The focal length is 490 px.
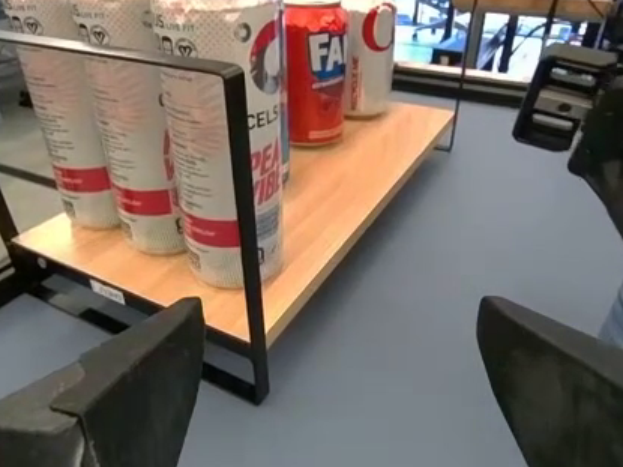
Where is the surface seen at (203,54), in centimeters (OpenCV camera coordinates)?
(-4.6, -7.6, 20.5)

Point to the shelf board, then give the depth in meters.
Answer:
[337,188], 0.394 meters

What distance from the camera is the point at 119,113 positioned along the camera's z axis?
25.4cm

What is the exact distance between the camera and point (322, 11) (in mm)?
396

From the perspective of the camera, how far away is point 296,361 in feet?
1.02

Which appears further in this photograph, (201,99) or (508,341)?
(201,99)

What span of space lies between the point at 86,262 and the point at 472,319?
0.27 m

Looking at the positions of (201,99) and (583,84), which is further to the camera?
(583,84)

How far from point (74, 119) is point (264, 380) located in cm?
18.7

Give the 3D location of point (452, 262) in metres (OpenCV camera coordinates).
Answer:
(0.117, 0.024, 0.407)

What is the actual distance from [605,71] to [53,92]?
300 millimetres

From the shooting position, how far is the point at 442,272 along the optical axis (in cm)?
39.4

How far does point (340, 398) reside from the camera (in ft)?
0.93

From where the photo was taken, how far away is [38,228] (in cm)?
33.2

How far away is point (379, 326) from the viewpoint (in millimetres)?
340

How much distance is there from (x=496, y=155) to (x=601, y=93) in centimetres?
38.2

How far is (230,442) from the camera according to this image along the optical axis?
0.26 meters

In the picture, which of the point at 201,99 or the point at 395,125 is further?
the point at 395,125
